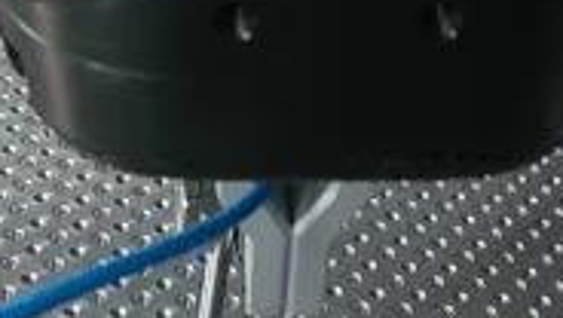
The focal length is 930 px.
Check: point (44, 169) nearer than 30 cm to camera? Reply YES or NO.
NO
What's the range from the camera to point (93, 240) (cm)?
43.5
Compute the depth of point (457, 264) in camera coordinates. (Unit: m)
0.458
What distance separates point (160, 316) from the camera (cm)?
40.1
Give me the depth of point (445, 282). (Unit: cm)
44.6
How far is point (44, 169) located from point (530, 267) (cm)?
25.0
